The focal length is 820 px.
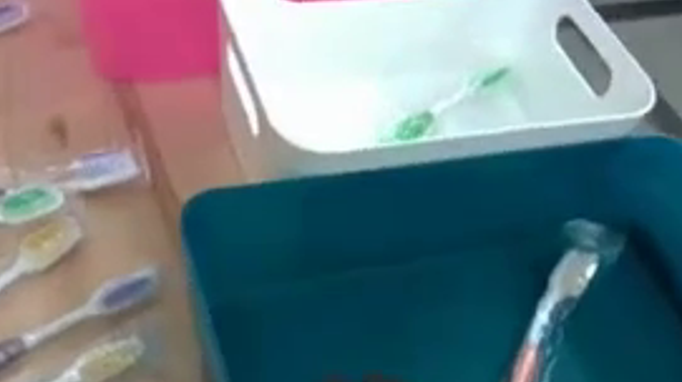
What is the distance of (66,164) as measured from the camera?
420 mm

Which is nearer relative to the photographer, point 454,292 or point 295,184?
point 295,184

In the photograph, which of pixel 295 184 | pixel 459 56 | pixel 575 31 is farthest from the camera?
pixel 459 56

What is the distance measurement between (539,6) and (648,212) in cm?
13.3

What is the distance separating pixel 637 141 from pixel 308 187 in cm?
16.9

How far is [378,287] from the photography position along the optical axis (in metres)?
0.397

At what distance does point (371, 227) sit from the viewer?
0.380m

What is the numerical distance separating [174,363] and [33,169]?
0.135 metres

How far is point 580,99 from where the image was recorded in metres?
0.455

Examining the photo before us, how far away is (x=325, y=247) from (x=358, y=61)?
0.151 metres

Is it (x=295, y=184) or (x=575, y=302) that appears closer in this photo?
(x=295, y=184)

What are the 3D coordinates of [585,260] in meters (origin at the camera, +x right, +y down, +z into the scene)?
(0.122, 0.035, 0.416)

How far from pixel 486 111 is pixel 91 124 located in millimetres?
224

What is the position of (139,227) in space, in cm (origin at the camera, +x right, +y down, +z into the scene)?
(-9.9, 1.8, 40.0)

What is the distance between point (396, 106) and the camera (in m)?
0.489

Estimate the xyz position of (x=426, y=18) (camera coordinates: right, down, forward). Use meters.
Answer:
(0.048, -0.098, 0.488)

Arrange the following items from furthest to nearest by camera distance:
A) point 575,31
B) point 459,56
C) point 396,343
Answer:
point 459,56
point 575,31
point 396,343

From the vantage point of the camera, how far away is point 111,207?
1.331 feet

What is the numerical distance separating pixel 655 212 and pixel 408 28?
0.172 m

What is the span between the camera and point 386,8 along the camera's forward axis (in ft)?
1.559

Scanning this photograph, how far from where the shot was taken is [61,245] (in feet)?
1.253

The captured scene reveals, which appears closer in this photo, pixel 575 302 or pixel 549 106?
pixel 575 302

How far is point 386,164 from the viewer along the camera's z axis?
357 millimetres
